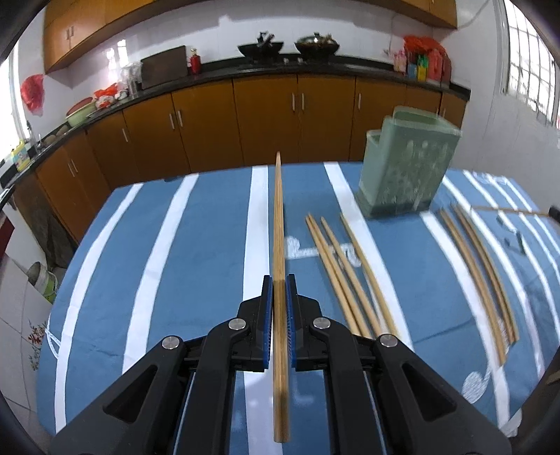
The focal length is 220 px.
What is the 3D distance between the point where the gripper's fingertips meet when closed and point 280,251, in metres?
0.023

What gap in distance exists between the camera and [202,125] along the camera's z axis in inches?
46.31

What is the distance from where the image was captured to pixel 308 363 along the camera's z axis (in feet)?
0.204

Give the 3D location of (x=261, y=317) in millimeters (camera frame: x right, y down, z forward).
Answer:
(-7, 36, 81)

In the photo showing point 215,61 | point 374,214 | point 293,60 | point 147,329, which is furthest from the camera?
point 215,61

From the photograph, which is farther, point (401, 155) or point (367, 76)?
point (367, 76)

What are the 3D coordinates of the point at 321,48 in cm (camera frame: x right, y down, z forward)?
(28.1, -118.7, 105.0)

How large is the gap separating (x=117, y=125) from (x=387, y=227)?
1.590 meters

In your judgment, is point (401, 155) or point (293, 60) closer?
point (401, 155)

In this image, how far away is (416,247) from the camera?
9.50 inches

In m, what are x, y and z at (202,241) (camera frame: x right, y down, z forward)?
(-0.099, 0.018, 0.265)

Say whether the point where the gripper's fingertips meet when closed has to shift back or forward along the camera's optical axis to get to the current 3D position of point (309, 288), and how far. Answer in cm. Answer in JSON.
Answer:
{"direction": "forward", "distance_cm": 8.2}

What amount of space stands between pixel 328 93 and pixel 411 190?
46.07 inches

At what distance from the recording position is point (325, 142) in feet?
4.489

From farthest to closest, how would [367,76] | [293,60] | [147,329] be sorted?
[293,60]
[367,76]
[147,329]

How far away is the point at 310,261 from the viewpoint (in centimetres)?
23.7

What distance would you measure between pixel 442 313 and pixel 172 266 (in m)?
0.319

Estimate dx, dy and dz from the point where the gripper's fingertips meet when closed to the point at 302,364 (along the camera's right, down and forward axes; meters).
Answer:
(0.008, 0.012, -0.068)

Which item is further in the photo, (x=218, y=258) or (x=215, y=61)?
(x=215, y=61)

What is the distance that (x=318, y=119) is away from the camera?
4.095ft

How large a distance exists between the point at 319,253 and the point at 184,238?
174 millimetres

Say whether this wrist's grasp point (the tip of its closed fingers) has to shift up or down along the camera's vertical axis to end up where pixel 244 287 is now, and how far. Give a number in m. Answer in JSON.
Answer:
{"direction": "down", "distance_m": 0.027}

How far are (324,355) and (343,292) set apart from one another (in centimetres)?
15.4

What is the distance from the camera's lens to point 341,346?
63mm

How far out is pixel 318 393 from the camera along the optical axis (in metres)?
0.137

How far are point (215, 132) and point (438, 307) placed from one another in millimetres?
1376

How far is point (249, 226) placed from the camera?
28.0cm
